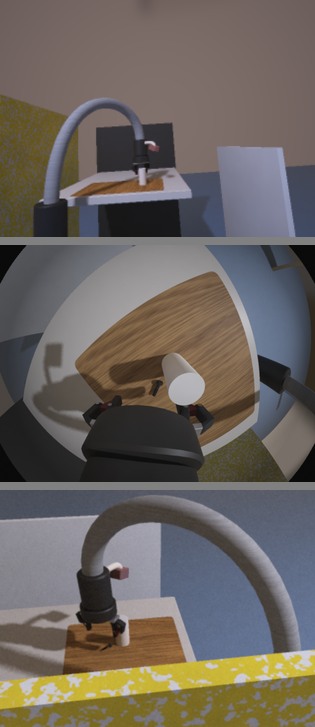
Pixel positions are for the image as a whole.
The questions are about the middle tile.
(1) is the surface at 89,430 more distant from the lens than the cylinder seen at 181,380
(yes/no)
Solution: yes
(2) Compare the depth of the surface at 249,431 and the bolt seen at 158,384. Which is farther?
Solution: the surface at 249,431
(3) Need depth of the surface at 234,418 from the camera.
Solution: approx. 20.2 centimeters
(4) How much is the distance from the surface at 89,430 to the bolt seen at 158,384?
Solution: approx. 22.0 centimeters
